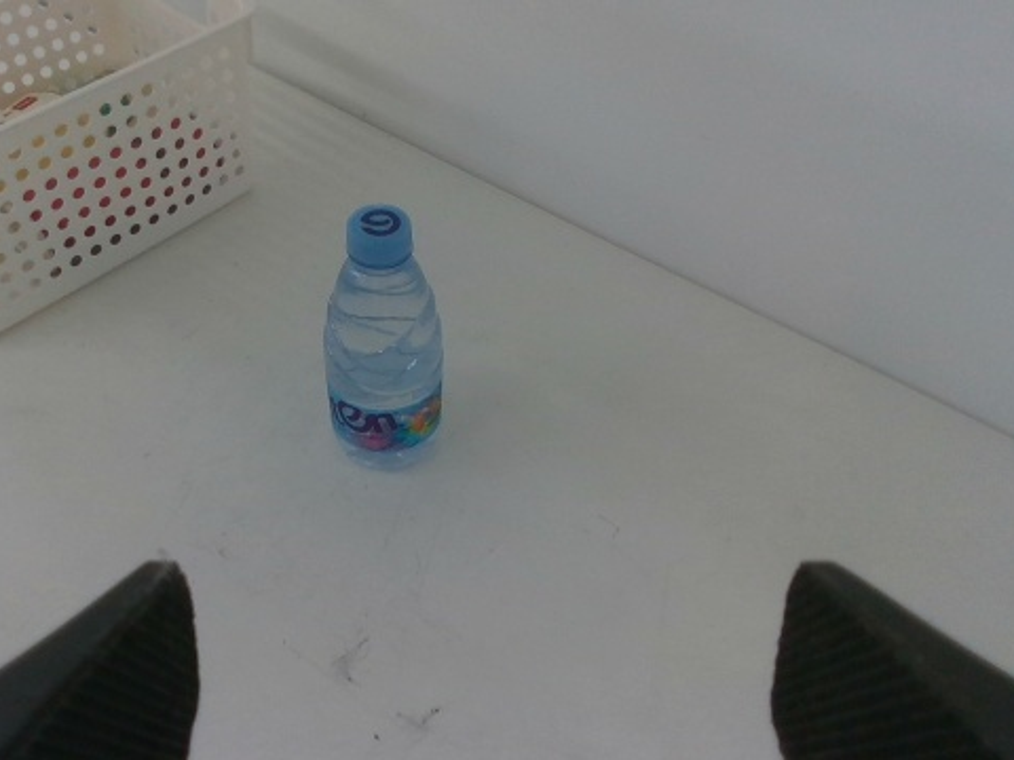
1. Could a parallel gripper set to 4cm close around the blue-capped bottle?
No
